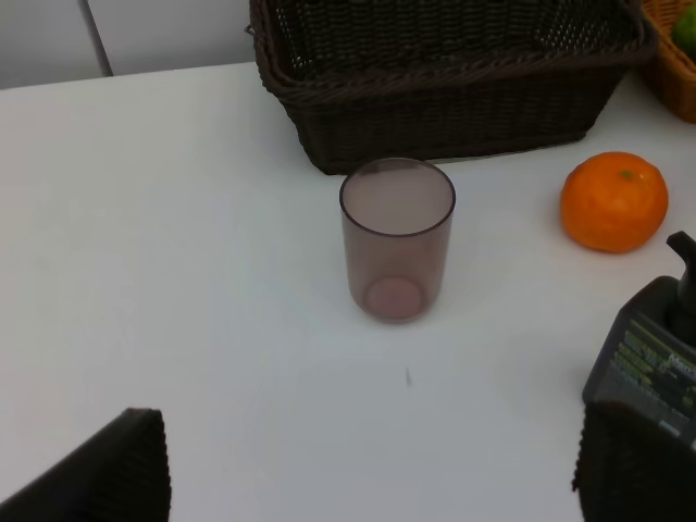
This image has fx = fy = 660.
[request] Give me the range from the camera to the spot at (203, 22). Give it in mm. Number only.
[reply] 678
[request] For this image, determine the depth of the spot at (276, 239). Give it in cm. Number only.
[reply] 51.2
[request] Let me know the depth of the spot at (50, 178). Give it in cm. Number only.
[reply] 56.5
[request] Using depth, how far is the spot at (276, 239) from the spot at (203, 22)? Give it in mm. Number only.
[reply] 295
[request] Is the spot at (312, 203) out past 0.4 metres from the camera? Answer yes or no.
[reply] yes
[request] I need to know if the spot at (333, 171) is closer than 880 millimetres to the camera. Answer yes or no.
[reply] yes
